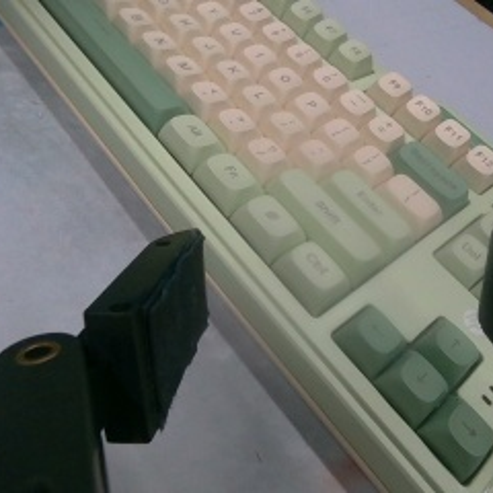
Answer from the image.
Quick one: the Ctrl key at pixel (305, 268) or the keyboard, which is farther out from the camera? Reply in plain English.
The keyboard is the farther one.
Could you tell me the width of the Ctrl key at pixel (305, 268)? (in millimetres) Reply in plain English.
Close to 22 millimetres.
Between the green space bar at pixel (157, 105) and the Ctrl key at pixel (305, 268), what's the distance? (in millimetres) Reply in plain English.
They're about 87 millimetres apart.
